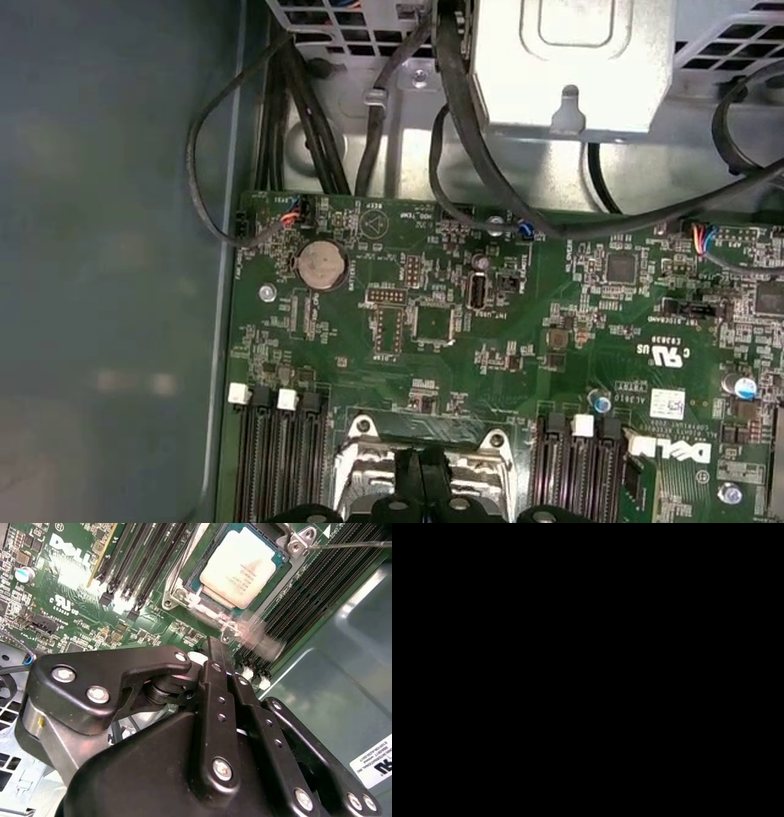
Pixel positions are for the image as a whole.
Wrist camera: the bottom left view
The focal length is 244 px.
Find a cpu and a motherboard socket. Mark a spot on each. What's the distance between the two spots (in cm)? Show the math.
Cpu: pixel (243, 568), depth: about 16.5 cm
Motherboard socket: pixel (183, 599), depth: about 17.7 cm
Offset across the image: about 4.6 cm
Depth offset = 17.7 - 16.5 = 1.2 cm
Straight-line distance = sqrt(offset across the image^2 + depth offset^2) = sqrt(4.6^2 + 1.2^2) = 4.8 cm
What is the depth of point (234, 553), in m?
0.16
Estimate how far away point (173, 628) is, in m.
0.20
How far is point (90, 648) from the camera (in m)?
0.20
